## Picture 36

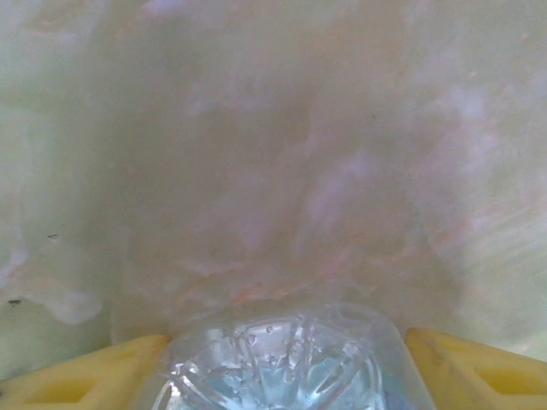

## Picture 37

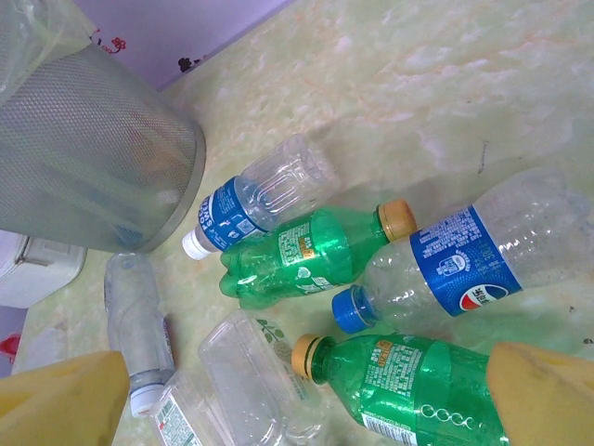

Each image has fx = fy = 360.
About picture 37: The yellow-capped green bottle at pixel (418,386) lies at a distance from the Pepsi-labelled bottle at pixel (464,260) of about 7 cm.
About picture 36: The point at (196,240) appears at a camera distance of 9 cm.
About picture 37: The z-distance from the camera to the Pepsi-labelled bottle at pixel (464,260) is 20 cm.
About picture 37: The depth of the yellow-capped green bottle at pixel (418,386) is 19 cm.
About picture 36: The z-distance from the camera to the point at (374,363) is 9 cm.
